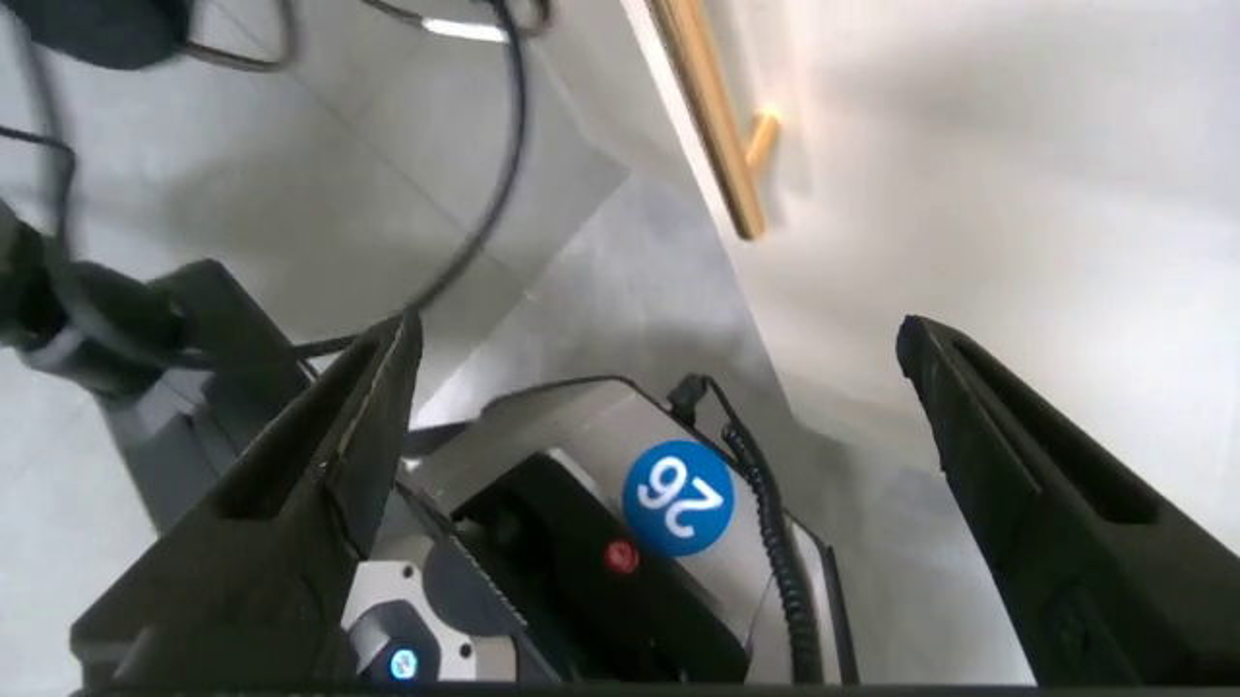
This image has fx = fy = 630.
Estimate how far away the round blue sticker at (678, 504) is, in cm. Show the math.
True size ~ 10.1 cm
Edge pixels: (678, 442), (678, 556)
Apparent size = 556 - 442 = 114 px
Depth = focal length * true size / apparent size = 630 * 10.1 / 114 = 55.8 cm
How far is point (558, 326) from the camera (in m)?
0.918
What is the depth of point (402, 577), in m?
0.375
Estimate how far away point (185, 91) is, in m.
0.525
